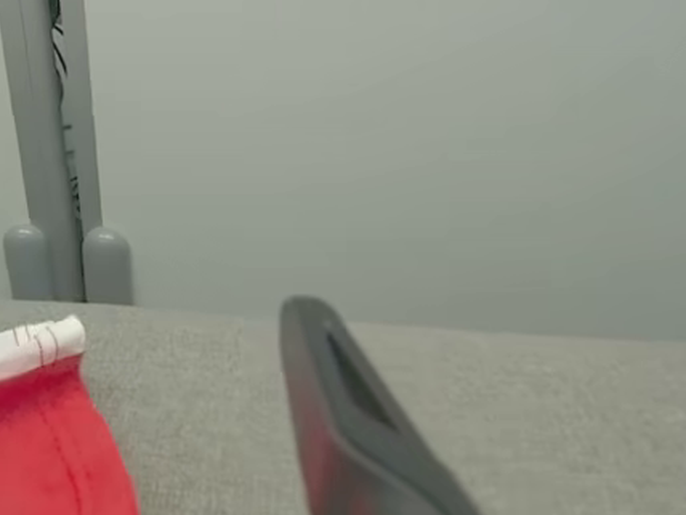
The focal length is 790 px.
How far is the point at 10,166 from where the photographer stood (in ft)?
1.920

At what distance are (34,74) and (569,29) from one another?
0.364 meters

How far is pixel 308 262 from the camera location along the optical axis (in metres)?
0.632

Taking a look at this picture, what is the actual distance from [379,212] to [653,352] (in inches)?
11.26

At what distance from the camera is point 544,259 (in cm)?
63.1

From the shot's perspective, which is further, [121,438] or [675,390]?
[675,390]

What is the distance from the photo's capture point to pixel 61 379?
9.91 inches

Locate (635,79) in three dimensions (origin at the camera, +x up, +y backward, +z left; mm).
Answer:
(114, -561, -180)

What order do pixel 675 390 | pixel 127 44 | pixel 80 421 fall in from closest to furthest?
pixel 80 421 → pixel 675 390 → pixel 127 44

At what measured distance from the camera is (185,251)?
24.72 inches

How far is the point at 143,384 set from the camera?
0.922 feet

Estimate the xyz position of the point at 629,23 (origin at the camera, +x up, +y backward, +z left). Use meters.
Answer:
(0.145, -0.543, -0.171)

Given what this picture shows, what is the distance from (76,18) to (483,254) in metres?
0.346

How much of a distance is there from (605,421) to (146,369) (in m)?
0.161

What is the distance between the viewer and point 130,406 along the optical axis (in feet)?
0.878

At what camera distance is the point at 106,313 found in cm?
33.4

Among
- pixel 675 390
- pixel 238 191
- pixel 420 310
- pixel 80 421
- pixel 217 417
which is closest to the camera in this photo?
pixel 80 421

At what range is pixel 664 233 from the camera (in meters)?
0.620

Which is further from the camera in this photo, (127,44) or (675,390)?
(127,44)

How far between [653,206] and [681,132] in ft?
0.178

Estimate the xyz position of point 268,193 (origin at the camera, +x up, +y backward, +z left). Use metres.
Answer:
(0.050, -0.601, 0.057)

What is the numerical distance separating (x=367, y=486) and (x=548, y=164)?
1.755 feet
